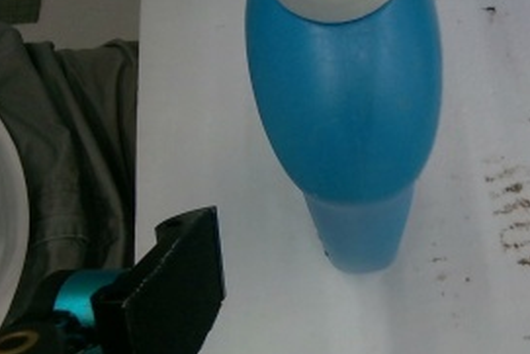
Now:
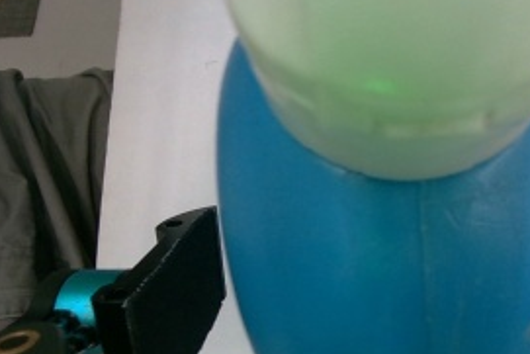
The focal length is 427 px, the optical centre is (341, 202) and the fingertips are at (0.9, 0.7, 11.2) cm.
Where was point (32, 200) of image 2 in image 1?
[74, 147]
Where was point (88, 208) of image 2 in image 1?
[119, 152]
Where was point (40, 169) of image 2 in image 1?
[79, 121]
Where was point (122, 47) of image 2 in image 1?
[144, 16]
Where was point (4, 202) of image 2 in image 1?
[53, 148]
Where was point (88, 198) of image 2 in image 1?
[119, 145]
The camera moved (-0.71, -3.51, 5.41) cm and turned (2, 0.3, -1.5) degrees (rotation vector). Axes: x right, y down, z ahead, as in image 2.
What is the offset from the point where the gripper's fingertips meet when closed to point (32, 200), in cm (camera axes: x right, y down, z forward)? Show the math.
Same point in image 1: (74, 147)
Lens distortion: small
With the camera's turn undone = (74, 147) rotated by (-2, -0.3, 1.5) degrees = (73, 155)
Disparity in y = 155 − 200 = -45 px
Pixels from centre = 155 − 202 = -47 px
Depth = (focal length × move down − pixels from centre × move ahead) ÷ disparity = (427 × (-3.51) − (-47) × 5.41) ÷ (-45) = (-1498.77 − (-254.27)) ÷ (-45) = -1244.5 ÷ (-45) = 27.7 cm
Right of the camera ≈ -20.3 cm
Down from the camera ≈ -0.2 cm
From the fingertips = (right, down, depth) − fingertips = (-20.3, -0.2, 27.7) − (0.9, 0.7, 11.2) = (-21.2, -0.9, 16.5) cm
Would the fingertips close on that exact spot? no
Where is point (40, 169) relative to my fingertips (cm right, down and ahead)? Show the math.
Same point in image 1: (79, 121)
Lens distortion: small
With the camera's turn undone = (79, 121) rotated by (-2, -0.3, 1.5) degrees = (80, 129)
Disparity in x = 80 − 40 = 40 px
Pixels from centre = 80 − 341 = -261 px
Depth = (focal length × move right − pixels from centre × move ahead) ÷ disparity = (427 × (-0.71) − (-261) × 5.41) ÷ 40 = (-303.17 − (-1412.01)) ÷ 40 = 1108.84 ÷ 40 = 27.7 cm
Right of the camera ≈ -19.8 cm
Down from the camera ≈ -2.2 cm
From the fingertips = (right, down, depth) − fingertips = (-19.8, -2.2, 27.7) − (0.9, 0.7, 11.2) = (-20.7, -2.9, 16.5) cm
Would the fingertips close on that exact spot? no
